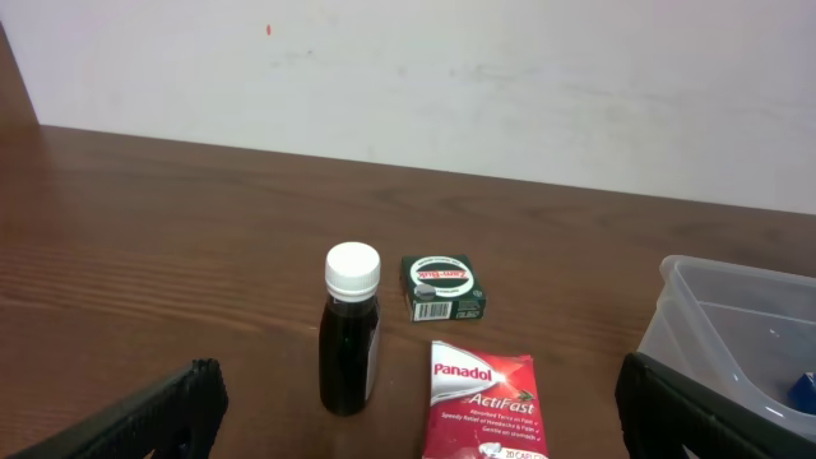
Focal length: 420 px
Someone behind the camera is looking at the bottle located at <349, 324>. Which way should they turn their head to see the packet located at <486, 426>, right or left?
right
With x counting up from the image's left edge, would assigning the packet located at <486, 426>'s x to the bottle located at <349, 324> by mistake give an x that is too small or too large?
too large
